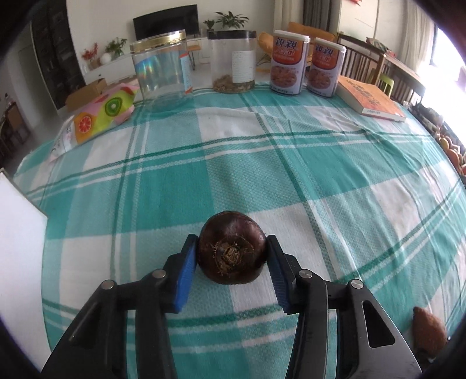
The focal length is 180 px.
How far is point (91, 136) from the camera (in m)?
0.22
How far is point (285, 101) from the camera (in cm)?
26.4
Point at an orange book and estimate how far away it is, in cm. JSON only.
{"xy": [364, 98], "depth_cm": 26.0}
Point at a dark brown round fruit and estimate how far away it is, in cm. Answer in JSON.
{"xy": [232, 254], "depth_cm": 9.9}
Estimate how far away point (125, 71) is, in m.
1.70
